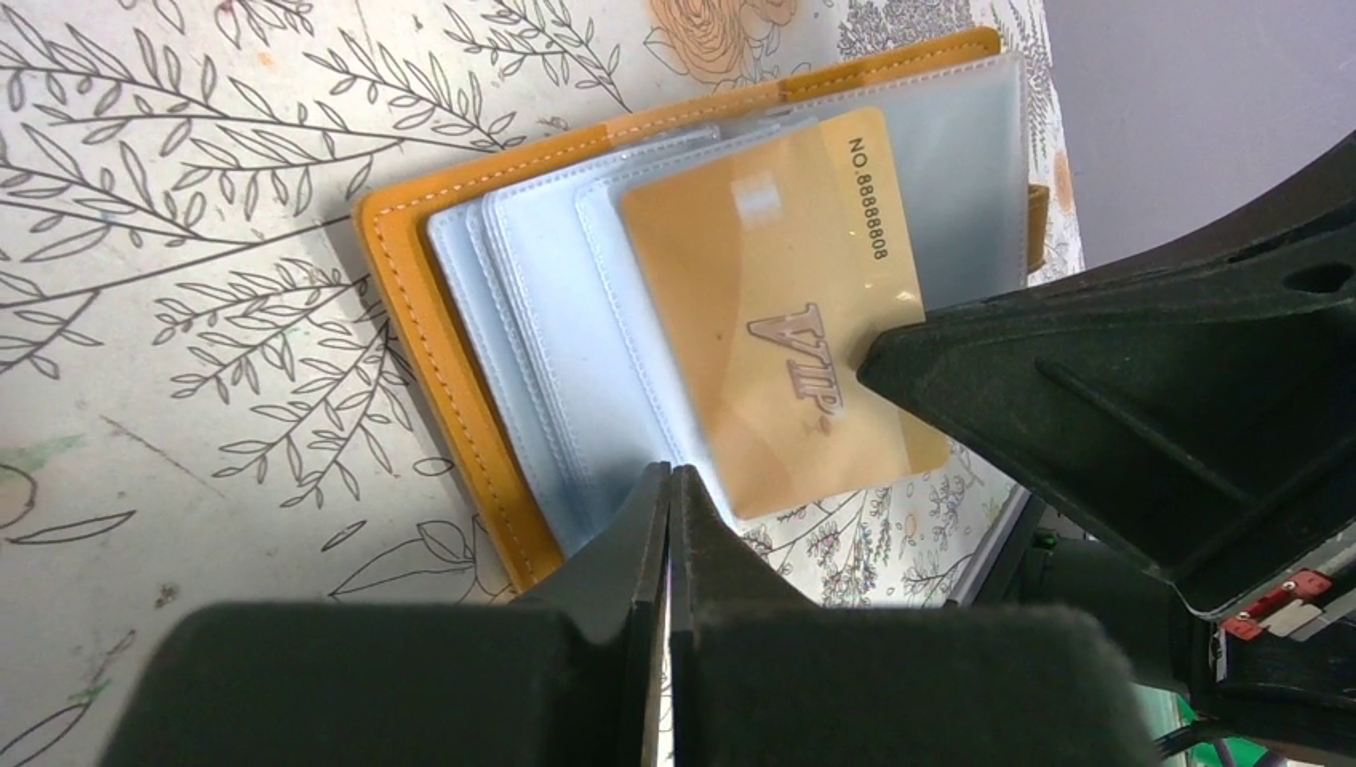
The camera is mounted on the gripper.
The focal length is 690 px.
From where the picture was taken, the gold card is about 13.8 cm away.
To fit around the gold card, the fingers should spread 5.3 cm.
